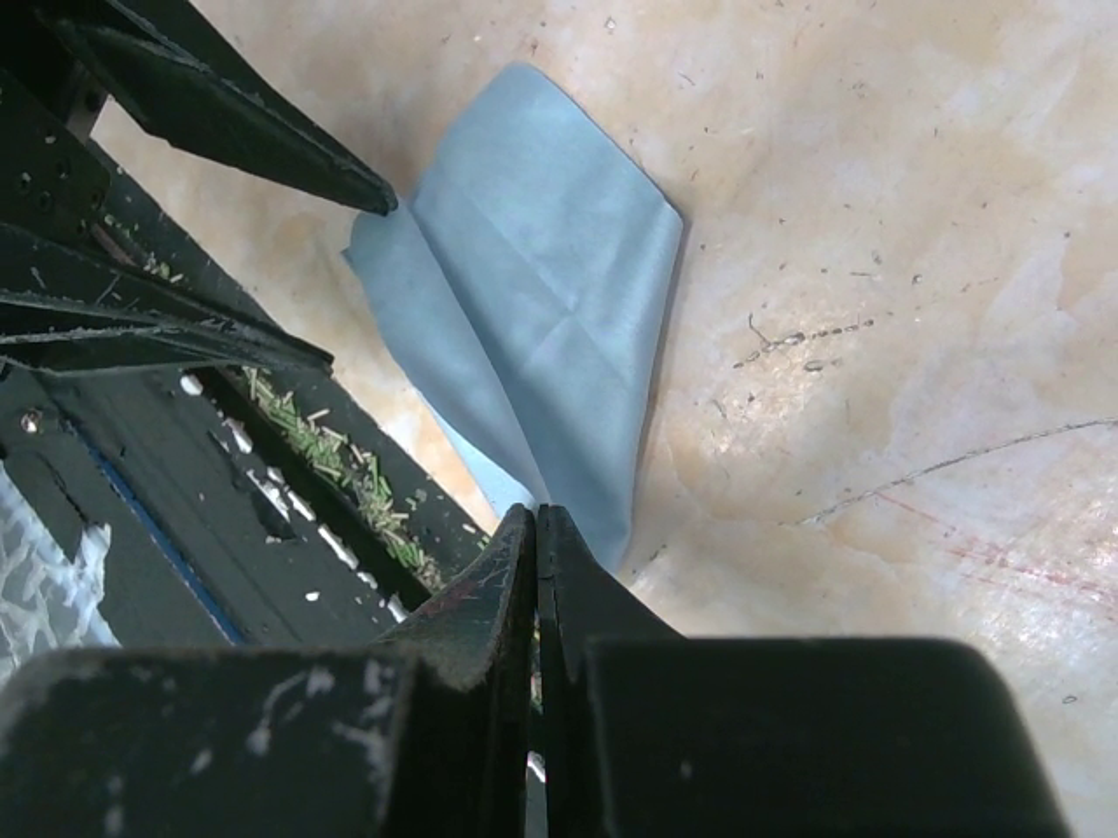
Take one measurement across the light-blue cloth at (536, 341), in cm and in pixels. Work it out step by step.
Real span ≈ 8.0 cm
Edges: (448, 432), (671, 206)
Span in pixels = √((671 - 448)² + (432 - 206)²) = 317 px
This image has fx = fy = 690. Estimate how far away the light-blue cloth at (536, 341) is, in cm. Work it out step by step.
Depth = focal length × real span / span in pixels = 690 × 8.0 / 317 = 17.4 cm
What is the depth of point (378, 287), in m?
0.199
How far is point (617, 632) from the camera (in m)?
0.080
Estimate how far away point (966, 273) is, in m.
0.143
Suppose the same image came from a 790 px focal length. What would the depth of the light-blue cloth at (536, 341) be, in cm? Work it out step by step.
Depth = focal length × real span / span in pixels = 790 × 8.0 / 317 = 19.9 cm
